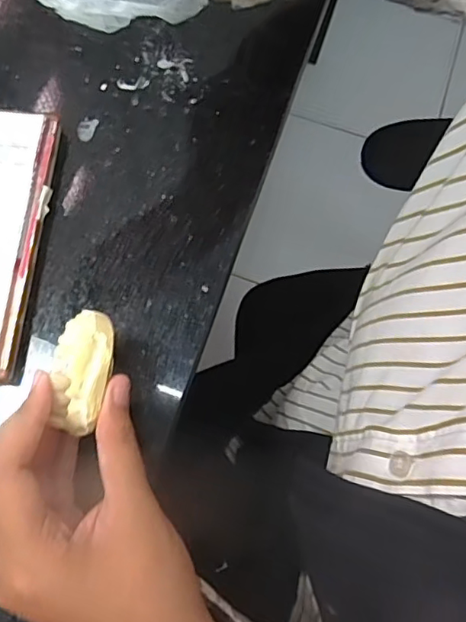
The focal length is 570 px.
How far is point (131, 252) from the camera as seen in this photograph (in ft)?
1.029

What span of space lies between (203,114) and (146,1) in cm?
9.0

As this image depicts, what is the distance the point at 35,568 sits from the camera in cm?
20.2

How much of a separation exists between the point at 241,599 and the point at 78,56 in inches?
19.07

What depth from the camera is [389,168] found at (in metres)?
0.500

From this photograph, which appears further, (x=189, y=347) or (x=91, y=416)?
(x=189, y=347)

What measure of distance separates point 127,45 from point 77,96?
50 millimetres

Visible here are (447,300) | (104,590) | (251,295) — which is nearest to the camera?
(104,590)

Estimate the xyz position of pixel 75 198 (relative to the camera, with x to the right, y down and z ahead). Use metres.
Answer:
(-0.093, -0.066, 0.319)

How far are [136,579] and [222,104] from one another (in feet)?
0.866

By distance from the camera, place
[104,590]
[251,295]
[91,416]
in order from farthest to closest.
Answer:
[251,295]
[91,416]
[104,590]

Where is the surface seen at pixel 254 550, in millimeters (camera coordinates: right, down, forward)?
(18, 229, 563)

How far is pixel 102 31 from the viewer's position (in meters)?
0.349

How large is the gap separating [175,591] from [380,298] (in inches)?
6.81

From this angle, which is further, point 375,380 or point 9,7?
point 9,7

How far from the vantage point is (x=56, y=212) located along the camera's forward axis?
0.313m

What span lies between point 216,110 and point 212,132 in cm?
1.6

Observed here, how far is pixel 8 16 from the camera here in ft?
1.132

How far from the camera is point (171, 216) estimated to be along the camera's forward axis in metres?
0.321

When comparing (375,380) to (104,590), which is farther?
(375,380)

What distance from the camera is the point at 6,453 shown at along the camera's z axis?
0.204 metres

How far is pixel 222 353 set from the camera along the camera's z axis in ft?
2.158

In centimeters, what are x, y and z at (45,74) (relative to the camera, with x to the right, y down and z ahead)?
(-11.9, -15.0, 34.0)
